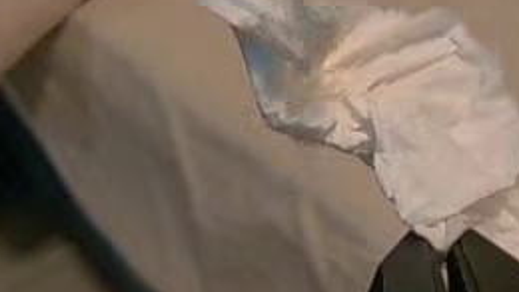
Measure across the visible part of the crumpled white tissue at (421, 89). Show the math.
Real size: about 2.6 cm
Edge pixels: (368, 163), (466, 27)
Size in pixels = sqrt((466 - 368)^2 + (163 - 27)^2) = 168 px
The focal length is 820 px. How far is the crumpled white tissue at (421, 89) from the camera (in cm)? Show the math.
Depth = focal length * real size / size in pixels = 820 * 2.6 / 168 = 12.7 cm
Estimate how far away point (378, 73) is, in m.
0.123
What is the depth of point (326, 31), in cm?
12.1
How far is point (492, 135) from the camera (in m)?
0.122
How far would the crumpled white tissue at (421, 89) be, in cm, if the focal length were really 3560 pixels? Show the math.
Depth = focal length * real size / size in pixels = 3560 * 2.6 / 168 = 55.1 cm
